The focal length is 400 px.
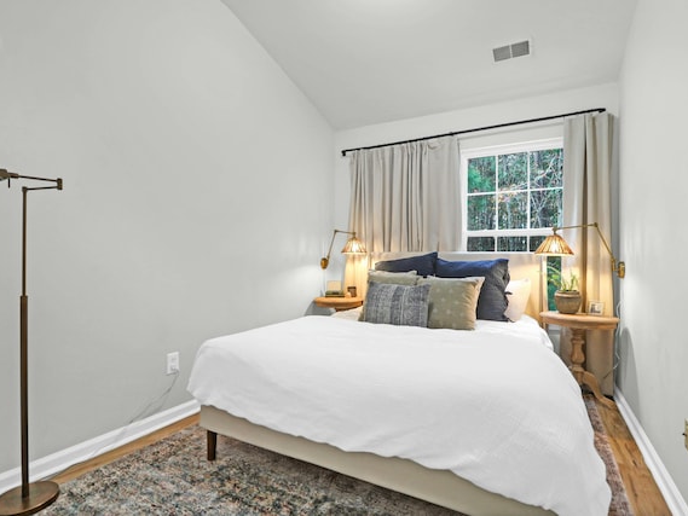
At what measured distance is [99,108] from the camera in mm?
2199

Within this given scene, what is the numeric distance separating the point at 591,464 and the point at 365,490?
3.12 feet

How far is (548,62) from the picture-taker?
3095mm

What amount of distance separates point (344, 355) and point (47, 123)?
1.86m

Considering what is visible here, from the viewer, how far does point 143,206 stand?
2.43m

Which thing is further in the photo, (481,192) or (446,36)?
(481,192)

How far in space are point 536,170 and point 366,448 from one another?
297cm

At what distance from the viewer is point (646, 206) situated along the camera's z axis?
2.23 meters

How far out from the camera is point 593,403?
296 cm

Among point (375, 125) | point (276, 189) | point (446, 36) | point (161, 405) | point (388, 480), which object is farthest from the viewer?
point (375, 125)

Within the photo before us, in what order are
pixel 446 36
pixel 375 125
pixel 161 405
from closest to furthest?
1. pixel 161 405
2. pixel 446 36
3. pixel 375 125

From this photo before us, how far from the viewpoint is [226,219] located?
9.96 ft

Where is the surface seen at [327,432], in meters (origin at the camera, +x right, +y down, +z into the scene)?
(-0.07, 0.73, 1.67)

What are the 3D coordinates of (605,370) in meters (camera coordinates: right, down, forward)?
(1.99, 0.86, 3.09)

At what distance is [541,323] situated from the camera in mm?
3281

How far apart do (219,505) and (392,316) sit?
1.42 meters

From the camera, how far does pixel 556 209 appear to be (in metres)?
3.48

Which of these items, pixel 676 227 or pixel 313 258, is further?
pixel 313 258

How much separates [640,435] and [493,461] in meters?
1.52

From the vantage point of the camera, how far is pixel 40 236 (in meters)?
1.94

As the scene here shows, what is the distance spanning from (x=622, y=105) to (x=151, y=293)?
11.7 feet

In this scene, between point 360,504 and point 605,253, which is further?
point 605,253

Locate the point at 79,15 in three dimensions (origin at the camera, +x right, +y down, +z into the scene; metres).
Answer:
(-1.41, -1.29, 2.10)
